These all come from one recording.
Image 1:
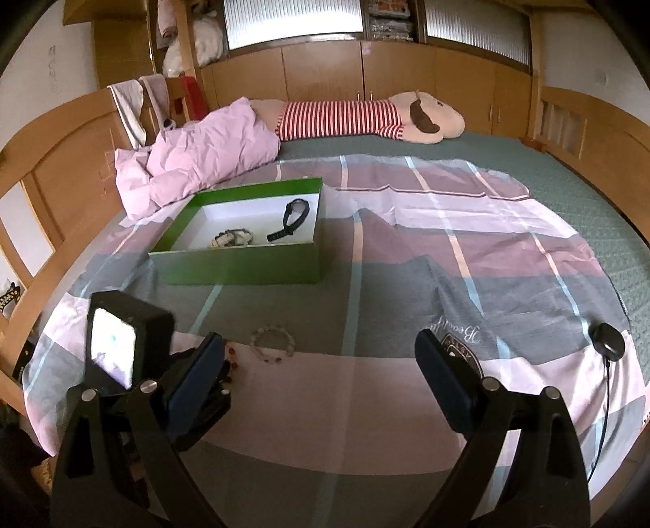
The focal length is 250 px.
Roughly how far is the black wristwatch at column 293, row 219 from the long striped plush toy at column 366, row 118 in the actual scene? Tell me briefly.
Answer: Approximately 71 cm.
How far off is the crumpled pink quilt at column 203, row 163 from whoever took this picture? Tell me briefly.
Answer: It's 63 cm away.
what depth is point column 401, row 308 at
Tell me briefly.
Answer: It's roughly 31 cm from the lens.
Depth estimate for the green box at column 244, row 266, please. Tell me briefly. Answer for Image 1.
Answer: It's 34 cm away.
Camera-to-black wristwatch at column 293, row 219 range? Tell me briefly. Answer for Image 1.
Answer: 48 cm.
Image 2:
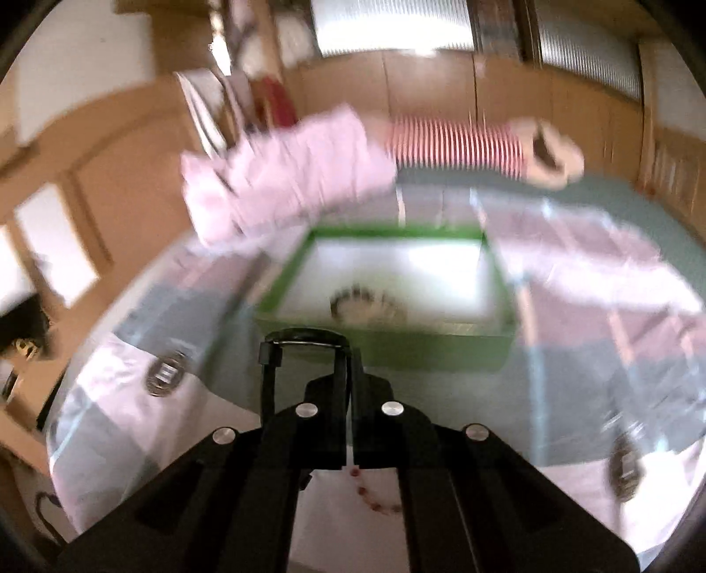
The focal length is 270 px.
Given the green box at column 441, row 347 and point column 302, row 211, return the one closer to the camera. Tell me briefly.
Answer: Should be the green box at column 441, row 347.
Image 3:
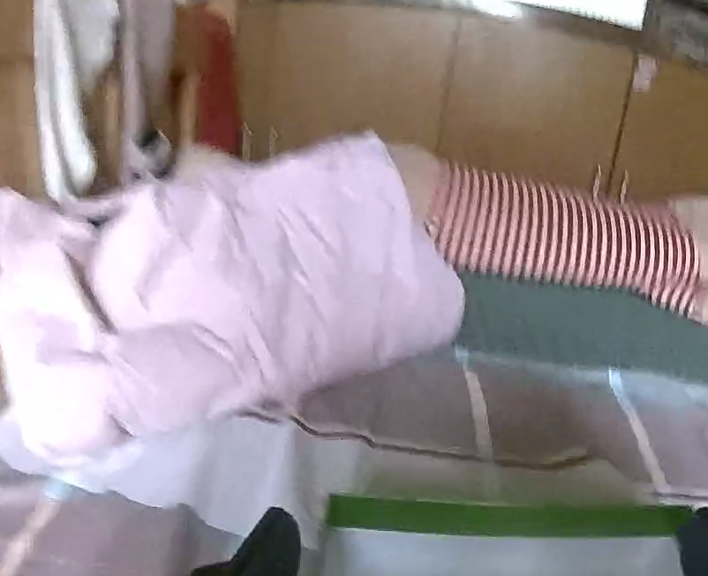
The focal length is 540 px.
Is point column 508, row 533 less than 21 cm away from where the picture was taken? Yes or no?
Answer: no
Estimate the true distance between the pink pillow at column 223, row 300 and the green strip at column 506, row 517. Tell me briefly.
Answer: They're about 34 cm apart.
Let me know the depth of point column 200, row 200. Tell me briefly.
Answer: 60 cm.
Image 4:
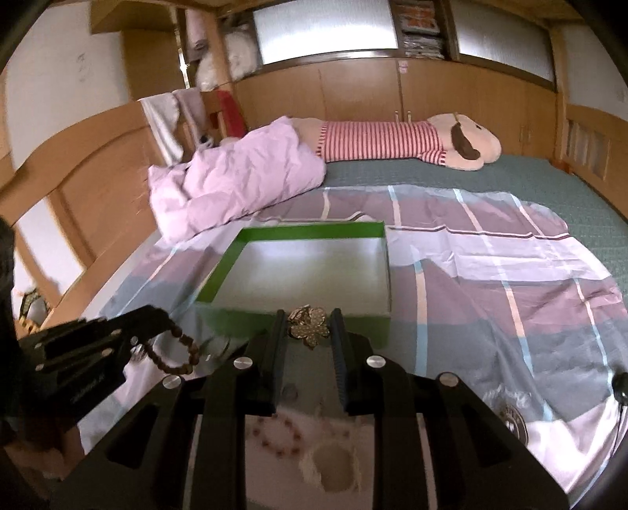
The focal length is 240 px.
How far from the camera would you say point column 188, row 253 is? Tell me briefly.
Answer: Point column 188, row 253 sits about 57 cm away.
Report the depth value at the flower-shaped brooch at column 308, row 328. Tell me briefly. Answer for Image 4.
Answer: The depth is 13 cm.
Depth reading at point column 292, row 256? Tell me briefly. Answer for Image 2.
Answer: Around 37 cm.
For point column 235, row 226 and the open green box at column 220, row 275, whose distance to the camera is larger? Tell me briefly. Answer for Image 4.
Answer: Point column 235, row 226, I'd say.
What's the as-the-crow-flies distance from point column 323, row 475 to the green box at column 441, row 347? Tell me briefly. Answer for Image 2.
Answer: It comes to 17 cm.
